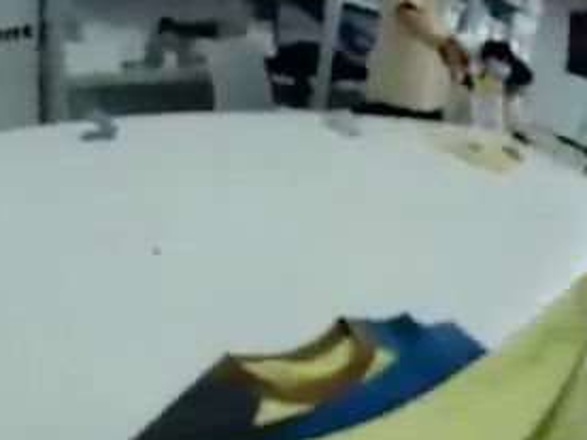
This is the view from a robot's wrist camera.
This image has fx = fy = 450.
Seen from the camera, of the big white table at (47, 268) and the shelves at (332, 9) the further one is the shelves.
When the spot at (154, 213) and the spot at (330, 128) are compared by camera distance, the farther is the spot at (330, 128).
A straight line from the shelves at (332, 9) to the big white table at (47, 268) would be eight feet long.
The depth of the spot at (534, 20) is fourteen feet.
